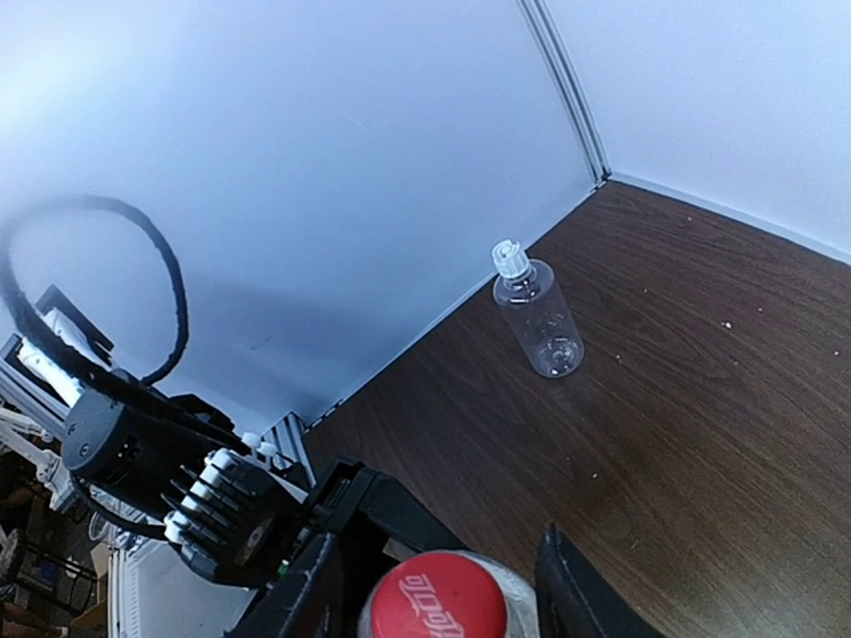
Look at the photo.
Could you check whether the white cap @ [509, 258] is right or left of the gripper in this image? -> right
vertically in the picture, does the red cap @ [439, 594] go down or up to reach the white cap @ [509, 258]? -> up
Would the plain bottle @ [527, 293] need to move right to be level horizontally with the gripper, the gripper staying put? Write 1 for yes and 0 for no. -> 0
The plain bottle @ [527, 293] needs to end up where the red cap @ [439, 594] is; how far left/right, up/down and forward/back should it go by the camera's axes? -> left: 0.095 meters, down: 0.079 meters, back: 0.373 meters
For the red cap @ [439, 594] to reach the white cap @ [509, 258], which depth direction relative to the camera is needed: farther or closer? -> farther
